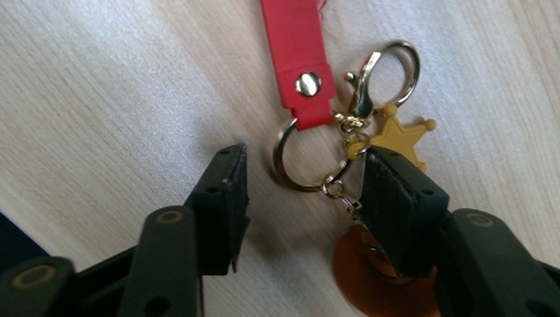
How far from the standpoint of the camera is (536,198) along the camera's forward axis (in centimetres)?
11.5

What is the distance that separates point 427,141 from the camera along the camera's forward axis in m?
0.106

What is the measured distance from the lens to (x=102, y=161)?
0.104 metres

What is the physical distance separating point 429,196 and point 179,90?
8.1cm

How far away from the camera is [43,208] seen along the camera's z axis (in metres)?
0.109

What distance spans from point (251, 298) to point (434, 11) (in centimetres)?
12.8

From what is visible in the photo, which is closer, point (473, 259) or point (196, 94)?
point (473, 259)

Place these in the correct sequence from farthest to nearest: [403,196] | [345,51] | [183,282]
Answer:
[345,51] → [403,196] → [183,282]

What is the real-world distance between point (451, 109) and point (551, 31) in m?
0.038

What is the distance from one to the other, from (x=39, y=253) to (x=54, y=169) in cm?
3.6

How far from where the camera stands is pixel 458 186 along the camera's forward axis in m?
0.112

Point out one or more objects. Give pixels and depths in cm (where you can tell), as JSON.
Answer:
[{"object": "orange disc", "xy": [372, 280], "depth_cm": 10.9}, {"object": "gold ring", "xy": [302, 161]}]

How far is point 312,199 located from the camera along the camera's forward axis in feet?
0.367

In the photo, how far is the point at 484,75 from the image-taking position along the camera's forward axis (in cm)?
9.9

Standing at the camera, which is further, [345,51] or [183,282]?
[345,51]

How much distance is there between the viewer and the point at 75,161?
0.341ft

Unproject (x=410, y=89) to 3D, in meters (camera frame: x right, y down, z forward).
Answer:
(0.044, -0.024, 0.099)

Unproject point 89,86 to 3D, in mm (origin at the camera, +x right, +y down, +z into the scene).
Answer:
(-63, -24, 97)
